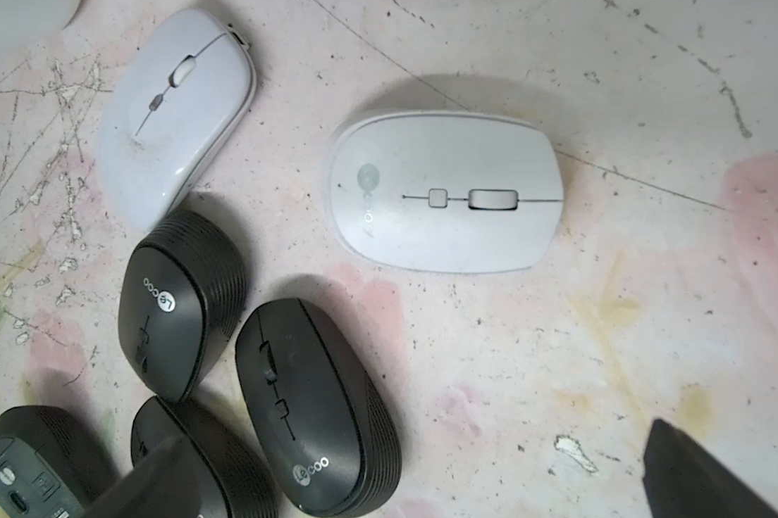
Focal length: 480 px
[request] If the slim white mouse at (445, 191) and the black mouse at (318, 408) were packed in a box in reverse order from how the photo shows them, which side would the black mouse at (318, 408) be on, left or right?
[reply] right
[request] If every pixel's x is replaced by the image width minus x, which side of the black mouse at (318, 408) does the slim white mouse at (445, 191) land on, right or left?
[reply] left
